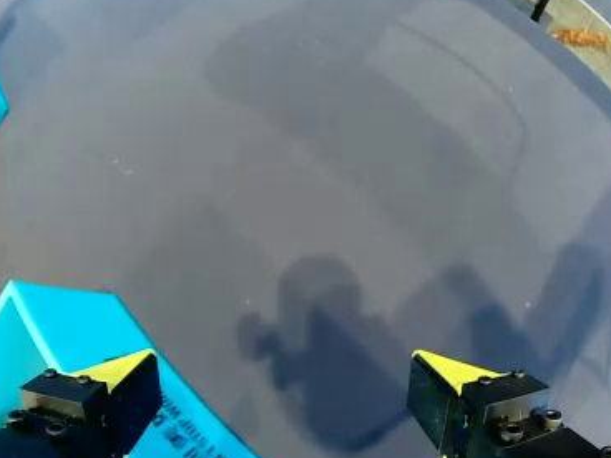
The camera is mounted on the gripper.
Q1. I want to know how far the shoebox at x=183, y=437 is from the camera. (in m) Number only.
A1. 0.23

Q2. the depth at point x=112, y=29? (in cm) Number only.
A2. 42

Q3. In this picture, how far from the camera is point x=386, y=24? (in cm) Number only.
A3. 38

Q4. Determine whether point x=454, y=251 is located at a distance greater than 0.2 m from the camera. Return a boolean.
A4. True

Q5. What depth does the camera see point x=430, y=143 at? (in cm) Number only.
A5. 34

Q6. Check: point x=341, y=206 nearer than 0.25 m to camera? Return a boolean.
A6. False

